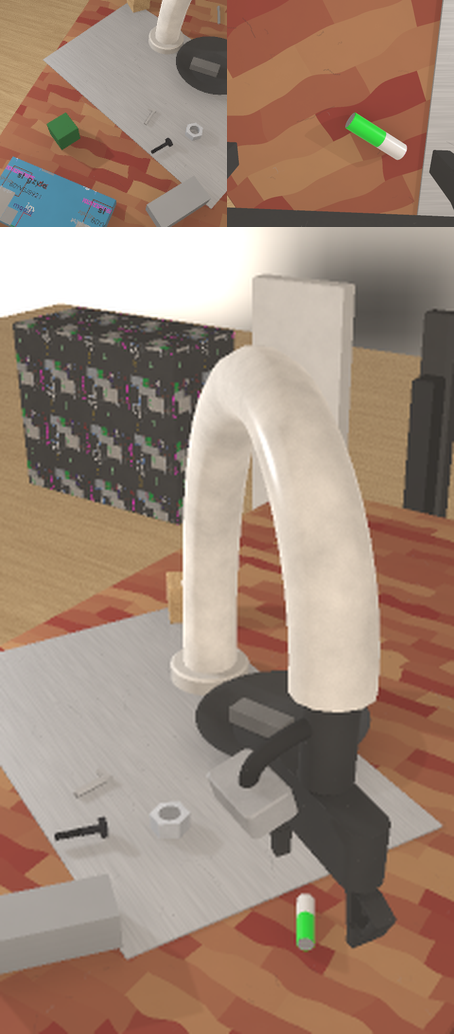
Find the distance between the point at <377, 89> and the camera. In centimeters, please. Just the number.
17.8
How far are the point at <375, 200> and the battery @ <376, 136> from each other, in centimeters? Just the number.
6.9
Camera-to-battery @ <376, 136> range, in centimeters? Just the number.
17.4
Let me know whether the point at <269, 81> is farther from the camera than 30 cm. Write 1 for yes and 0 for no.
0
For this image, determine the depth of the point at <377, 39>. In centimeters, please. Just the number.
16.8
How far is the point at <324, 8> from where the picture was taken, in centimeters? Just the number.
16.0
